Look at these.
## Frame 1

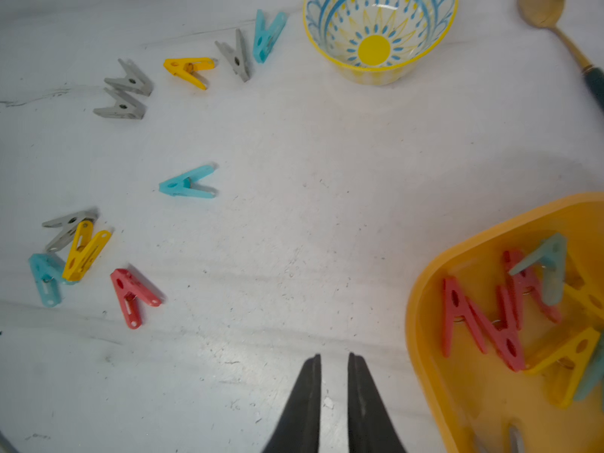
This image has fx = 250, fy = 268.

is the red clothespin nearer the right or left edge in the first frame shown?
left

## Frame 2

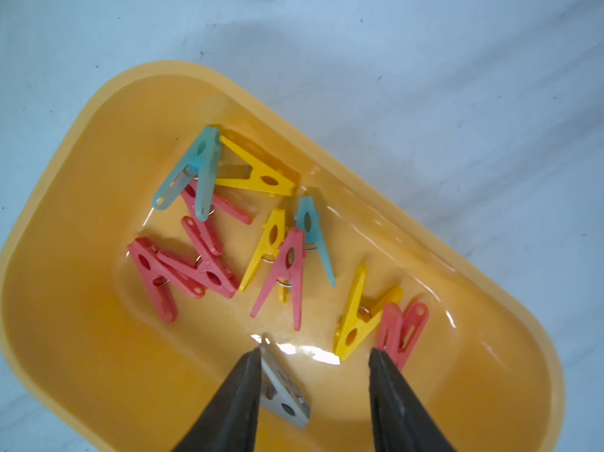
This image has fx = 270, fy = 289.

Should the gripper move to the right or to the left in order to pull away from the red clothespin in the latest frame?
left

